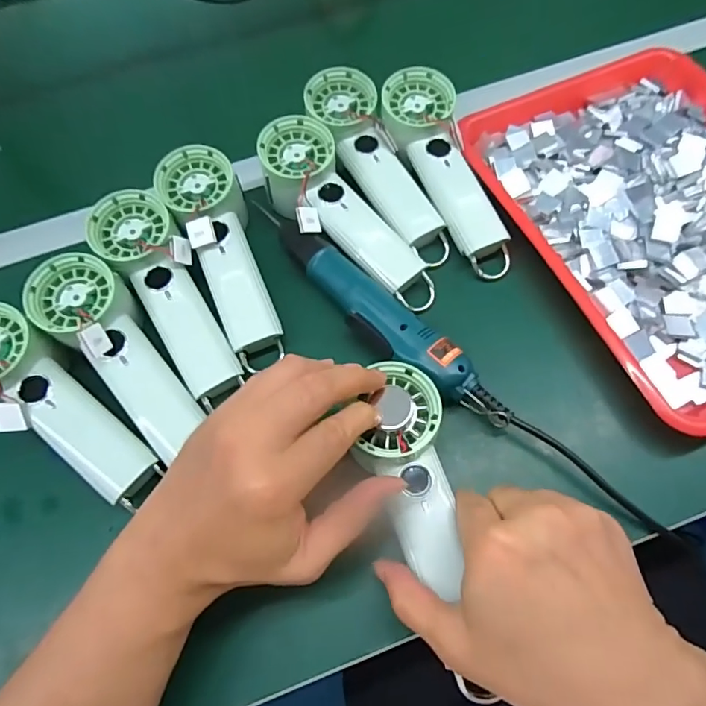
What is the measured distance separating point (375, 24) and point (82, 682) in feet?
4.547

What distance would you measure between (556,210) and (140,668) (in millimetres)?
426

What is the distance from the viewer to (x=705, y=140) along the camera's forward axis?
438 millimetres

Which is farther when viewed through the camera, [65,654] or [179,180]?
[179,180]

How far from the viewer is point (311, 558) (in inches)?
9.99

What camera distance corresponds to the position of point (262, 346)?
0.389 m

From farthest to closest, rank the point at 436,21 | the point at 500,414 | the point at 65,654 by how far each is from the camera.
the point at 436,21
the point at 500,414
the point at 65,654

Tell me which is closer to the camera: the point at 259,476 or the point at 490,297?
the point at 259,476

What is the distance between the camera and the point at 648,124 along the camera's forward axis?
462mm

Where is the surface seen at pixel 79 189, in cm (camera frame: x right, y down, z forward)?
(-51.4, -30.9, 94.5)

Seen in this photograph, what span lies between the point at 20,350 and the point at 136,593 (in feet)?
0.679

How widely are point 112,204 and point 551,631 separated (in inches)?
16.05

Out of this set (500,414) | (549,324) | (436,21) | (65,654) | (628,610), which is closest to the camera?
(628,610)

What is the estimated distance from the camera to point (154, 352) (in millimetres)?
376

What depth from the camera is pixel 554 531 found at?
0.753 ft

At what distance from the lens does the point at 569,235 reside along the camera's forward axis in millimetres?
411

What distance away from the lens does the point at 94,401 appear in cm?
36.3

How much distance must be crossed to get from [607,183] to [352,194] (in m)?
0.220

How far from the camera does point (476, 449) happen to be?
1.158ft

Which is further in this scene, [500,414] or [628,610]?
[500,414]

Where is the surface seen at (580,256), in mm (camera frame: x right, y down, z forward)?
(187, -80, 406)

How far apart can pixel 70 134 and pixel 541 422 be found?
3.185 ft

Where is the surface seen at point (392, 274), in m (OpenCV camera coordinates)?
(0.032, -0.063, 0.396)
